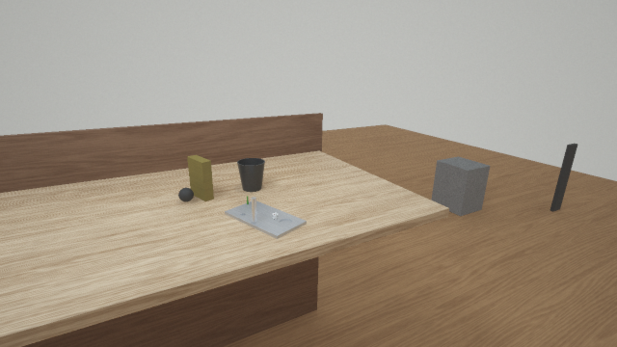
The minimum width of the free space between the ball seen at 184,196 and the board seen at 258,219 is 128 millimeters.
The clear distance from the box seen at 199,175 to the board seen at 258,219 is 103 millimeters.
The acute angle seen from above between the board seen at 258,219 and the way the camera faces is 50°.
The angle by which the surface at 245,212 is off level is 1°.
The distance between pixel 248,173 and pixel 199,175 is 138 millimeters.
